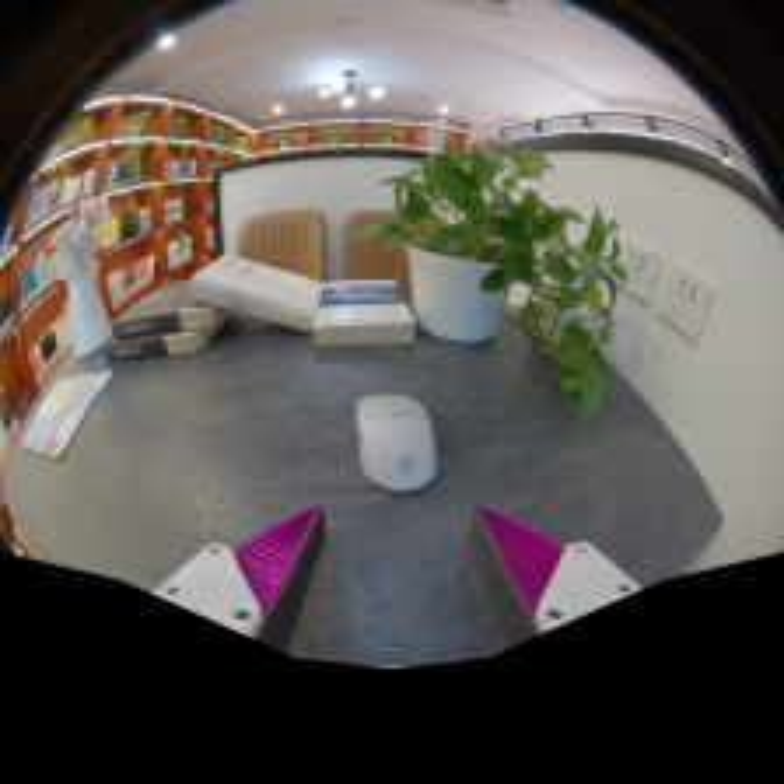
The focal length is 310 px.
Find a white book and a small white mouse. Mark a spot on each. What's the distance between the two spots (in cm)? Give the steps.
White book: at (239, 285), depth ≈ 39.0 cm
Small white mouse: at (397, 432), depth ≈ 23.3 cm
Difference across the image ≈ 29.4 cm
Depth difference = 39.0 - 23.3 = 15.7 cm
Distance = √(difference across the image² + depth difference²) = √(29.4² + 15.7²) = 33.3 cm
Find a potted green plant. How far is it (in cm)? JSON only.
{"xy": [470, 225], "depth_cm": 30.3}
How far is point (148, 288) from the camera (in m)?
1.679
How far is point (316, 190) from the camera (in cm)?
113.0
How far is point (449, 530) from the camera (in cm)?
20.5
